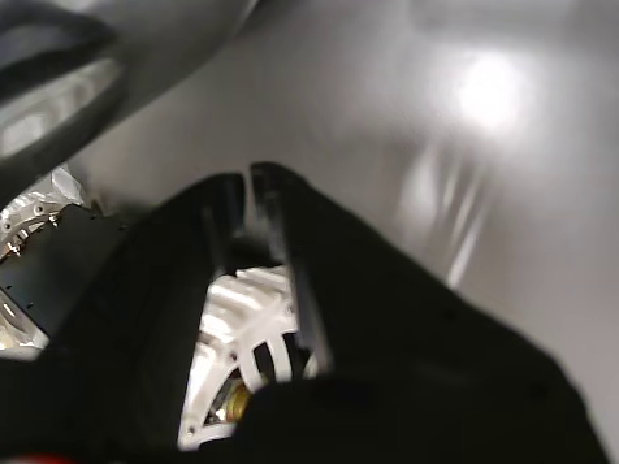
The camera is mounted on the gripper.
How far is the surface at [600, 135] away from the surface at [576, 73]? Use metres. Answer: 0.016 metres
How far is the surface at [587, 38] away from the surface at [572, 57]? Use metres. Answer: 0.007 metres
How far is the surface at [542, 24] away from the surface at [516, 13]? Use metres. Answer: 0.006 metres
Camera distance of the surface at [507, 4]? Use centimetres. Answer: 11.0 centimetres
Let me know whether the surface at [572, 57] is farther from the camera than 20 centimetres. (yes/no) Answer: No
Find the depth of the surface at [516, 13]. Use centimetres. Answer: 11.0 centimetres
